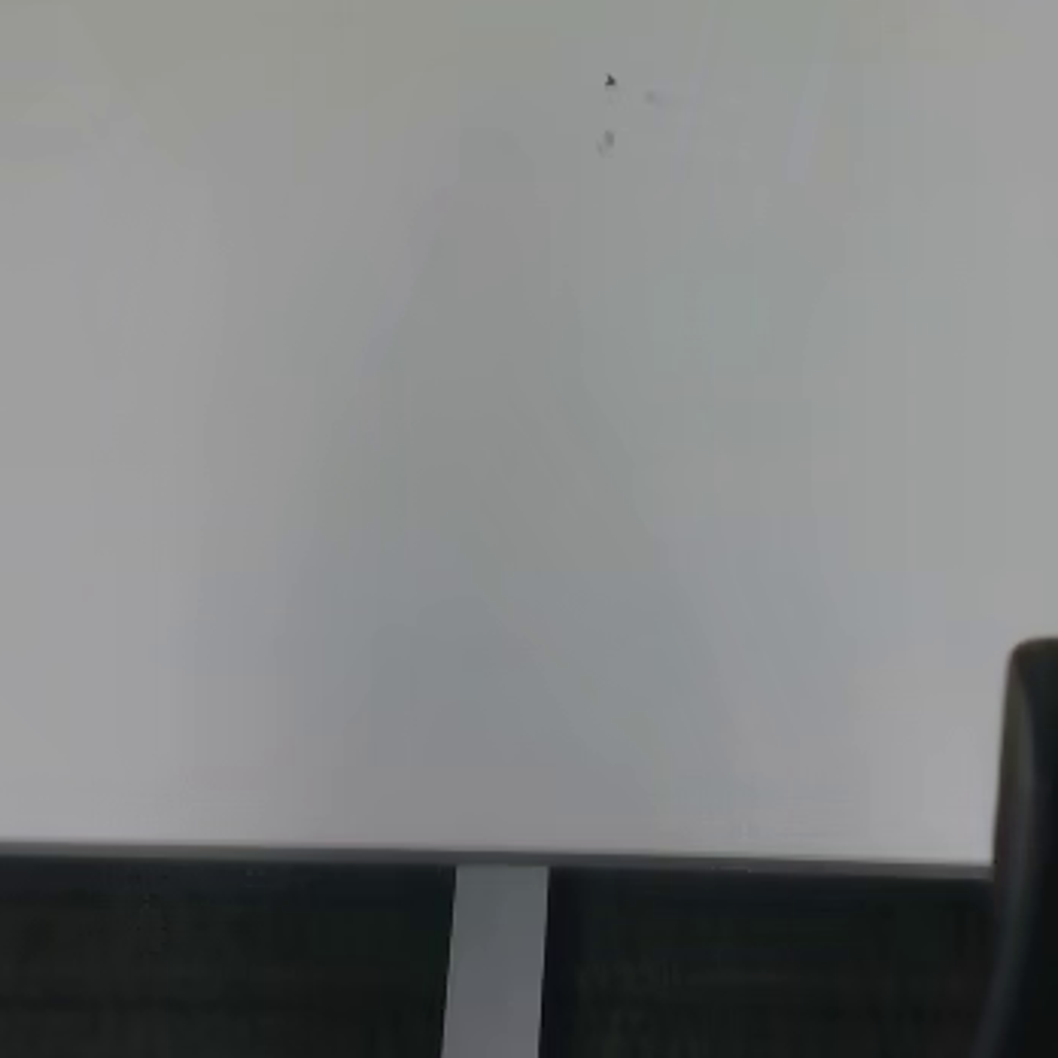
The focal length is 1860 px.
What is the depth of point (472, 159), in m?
0.559
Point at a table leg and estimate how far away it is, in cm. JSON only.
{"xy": [494, 983], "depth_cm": 117.3}
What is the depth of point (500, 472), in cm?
51.4
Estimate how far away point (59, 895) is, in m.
1.239
